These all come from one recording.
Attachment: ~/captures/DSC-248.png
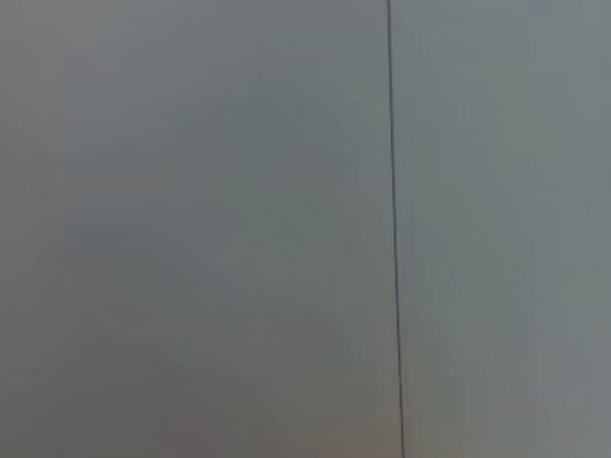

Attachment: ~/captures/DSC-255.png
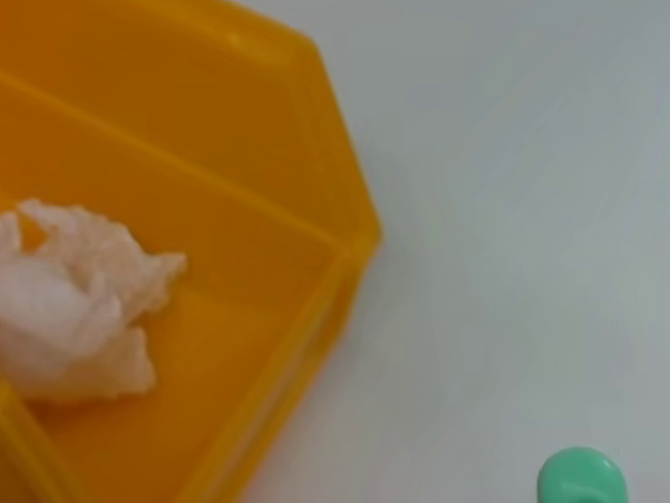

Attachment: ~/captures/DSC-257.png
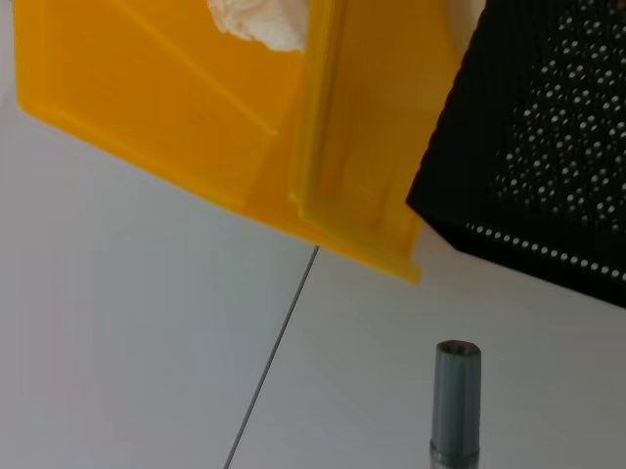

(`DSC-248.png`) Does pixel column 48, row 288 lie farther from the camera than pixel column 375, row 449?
no
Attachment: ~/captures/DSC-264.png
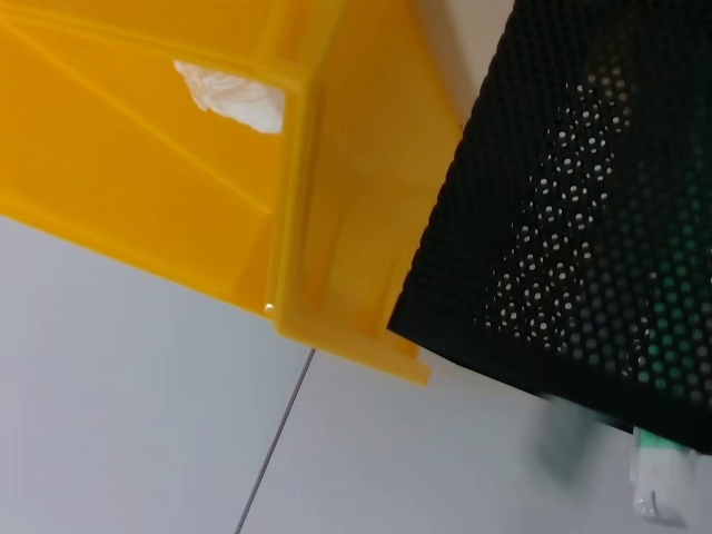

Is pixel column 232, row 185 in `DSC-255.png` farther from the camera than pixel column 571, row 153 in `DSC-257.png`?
yes
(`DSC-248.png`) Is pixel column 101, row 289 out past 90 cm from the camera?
no
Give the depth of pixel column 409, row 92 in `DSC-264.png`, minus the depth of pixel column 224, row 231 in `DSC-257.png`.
-23.8 cm
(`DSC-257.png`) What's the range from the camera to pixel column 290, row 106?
40.5 cm
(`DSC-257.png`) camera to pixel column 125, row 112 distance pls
28.9 cm
